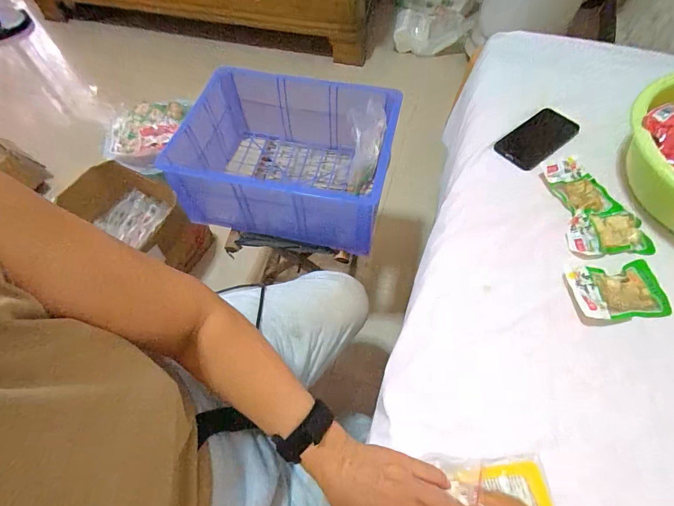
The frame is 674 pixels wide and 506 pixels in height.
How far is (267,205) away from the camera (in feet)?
2.255

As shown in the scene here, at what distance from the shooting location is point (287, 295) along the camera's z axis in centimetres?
55.3

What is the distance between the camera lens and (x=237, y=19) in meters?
1.667

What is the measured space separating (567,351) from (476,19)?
1932 mm

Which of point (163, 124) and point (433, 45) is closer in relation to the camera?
point (163, 124)

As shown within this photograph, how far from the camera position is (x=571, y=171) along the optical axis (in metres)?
0.581

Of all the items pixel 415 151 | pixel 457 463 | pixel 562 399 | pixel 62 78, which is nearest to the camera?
pixel 457 463

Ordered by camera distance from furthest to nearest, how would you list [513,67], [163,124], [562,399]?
1. [163,124]
2. [513,67]
3. [562,399]

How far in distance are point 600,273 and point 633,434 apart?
20.1cm

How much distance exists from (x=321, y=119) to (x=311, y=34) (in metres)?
1.024

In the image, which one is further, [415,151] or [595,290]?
[415,151]

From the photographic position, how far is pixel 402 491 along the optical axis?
1.092 ft

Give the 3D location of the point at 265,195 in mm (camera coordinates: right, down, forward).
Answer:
(-133, -107, 660)

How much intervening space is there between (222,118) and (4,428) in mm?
767

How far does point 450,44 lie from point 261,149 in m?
1.242

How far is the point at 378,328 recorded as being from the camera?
1002 mm

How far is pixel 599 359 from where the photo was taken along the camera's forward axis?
0.450 metres

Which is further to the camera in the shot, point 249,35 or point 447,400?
point 249,35

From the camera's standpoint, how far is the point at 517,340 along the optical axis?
0.461 m

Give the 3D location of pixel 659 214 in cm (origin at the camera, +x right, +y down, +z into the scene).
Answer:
(47.5, -5.7, 52.4)

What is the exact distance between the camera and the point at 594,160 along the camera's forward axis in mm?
739

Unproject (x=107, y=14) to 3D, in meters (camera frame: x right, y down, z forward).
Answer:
(-1.141, -1.185, 1.774)

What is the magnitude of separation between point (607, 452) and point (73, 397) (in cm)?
51.6
